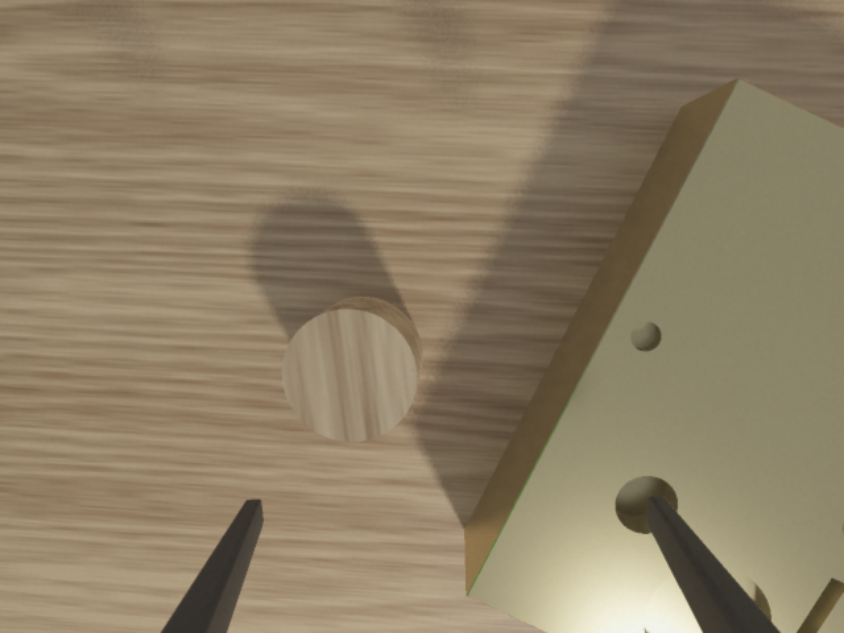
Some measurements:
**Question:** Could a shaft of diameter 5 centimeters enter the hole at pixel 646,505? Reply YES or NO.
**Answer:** NO.

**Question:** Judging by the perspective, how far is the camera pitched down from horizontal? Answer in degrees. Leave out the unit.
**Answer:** 80

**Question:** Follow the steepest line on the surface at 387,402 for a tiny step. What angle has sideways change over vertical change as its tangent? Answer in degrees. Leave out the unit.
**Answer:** 90

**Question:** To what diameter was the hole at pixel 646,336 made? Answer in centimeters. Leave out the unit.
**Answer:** 1

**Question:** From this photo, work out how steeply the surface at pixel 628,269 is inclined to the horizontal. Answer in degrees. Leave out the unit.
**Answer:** 90

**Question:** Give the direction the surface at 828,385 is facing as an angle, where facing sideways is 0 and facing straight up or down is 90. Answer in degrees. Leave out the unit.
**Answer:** 90

